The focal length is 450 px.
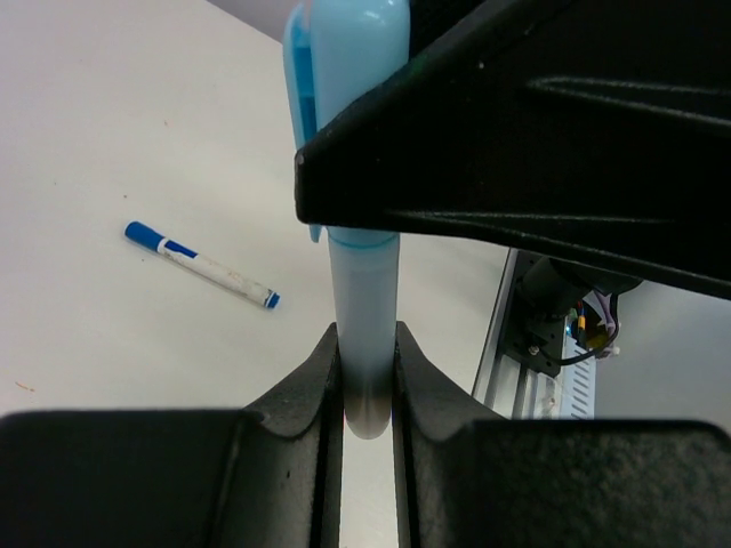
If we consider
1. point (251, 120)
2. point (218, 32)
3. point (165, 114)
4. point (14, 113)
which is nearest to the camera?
point (14, 113)

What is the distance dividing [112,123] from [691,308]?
31.00 inches

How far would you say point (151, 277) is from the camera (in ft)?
1.24

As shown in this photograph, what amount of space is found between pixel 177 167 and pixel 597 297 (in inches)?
20.02

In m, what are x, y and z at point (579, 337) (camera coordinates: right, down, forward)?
(0.242, 0.072, 0.519)

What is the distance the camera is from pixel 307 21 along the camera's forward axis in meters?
0.06

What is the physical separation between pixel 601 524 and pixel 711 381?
0.68 meters

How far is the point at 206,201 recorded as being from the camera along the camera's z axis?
1.469 ft

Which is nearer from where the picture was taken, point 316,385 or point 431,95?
point 431,95

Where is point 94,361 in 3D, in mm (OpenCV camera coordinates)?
(-201, 62, 322)

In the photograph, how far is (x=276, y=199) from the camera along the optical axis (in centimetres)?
48.5

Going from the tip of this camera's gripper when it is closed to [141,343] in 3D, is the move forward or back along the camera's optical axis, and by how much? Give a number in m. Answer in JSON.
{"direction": "forward", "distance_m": 0.192}

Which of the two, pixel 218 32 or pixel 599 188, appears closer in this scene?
pixel 599 188

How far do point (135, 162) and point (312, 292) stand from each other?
22.4 centimetres

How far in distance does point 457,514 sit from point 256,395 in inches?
13.00

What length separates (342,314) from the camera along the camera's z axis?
9.7 centimetres

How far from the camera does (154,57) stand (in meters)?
0.56

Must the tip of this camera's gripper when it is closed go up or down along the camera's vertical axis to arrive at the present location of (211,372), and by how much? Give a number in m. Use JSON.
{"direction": "down", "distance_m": 0.057}

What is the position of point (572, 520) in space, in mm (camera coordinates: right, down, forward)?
(14, 17, 30)

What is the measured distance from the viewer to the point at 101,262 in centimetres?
37.0

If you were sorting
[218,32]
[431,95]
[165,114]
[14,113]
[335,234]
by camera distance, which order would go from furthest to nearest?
[218,32] > [165,114] > [14,113] > [335,234] > [431,95]

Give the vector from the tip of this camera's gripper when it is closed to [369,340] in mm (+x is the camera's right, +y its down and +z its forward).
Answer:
(1, -4, -49)

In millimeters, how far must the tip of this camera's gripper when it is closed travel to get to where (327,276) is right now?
299

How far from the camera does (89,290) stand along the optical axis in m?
0.35

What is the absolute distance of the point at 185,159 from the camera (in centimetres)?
47.3

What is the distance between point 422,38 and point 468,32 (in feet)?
0.07

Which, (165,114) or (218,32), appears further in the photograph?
(218,32)
